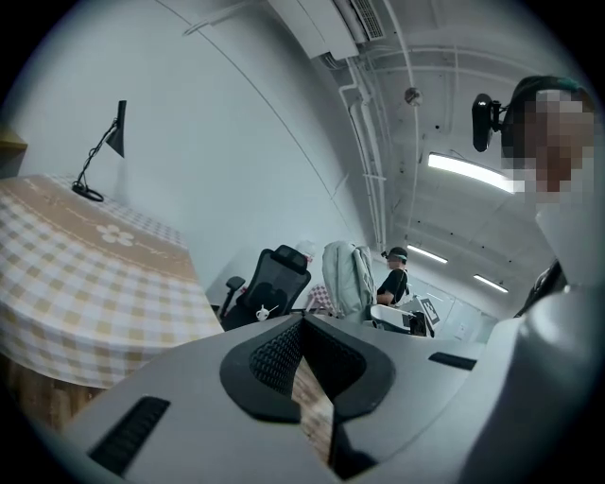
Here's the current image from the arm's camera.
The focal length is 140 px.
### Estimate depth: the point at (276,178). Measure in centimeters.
106.6 centimeters

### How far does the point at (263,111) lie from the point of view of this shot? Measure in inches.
30.6 inches

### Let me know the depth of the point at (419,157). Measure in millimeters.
1479 millimeters

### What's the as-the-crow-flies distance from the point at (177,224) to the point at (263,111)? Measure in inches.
37.6 inches

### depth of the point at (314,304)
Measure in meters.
2.609 meters

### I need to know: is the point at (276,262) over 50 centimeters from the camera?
Yes

